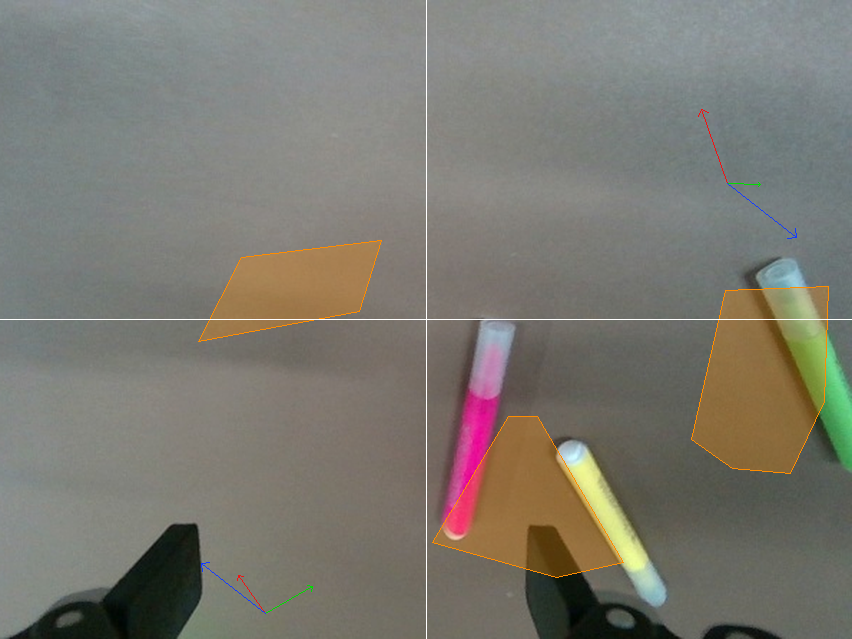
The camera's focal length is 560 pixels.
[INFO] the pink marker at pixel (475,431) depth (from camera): 27.4 cm
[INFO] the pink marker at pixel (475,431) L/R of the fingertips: Right
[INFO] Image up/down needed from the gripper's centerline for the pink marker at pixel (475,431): Up
